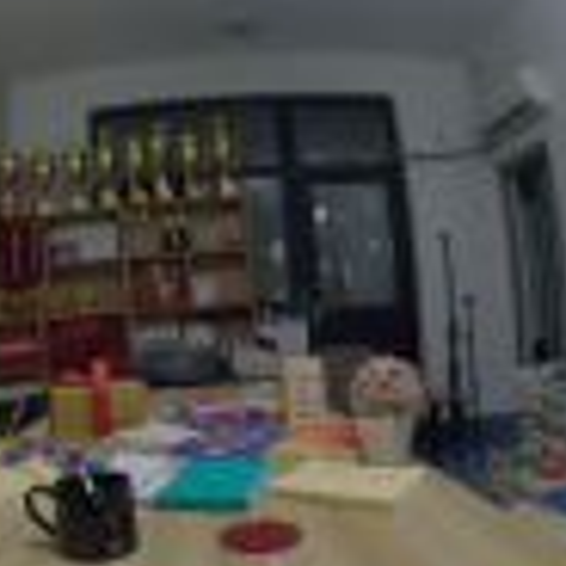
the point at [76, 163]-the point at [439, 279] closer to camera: The point at [76, 163].
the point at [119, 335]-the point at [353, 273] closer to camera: The point at [119, 335].
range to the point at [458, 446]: 3.71 m.
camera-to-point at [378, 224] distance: 4.05 m.
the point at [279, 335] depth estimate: 3.78 m.
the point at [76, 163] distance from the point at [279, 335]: 1.85 m.
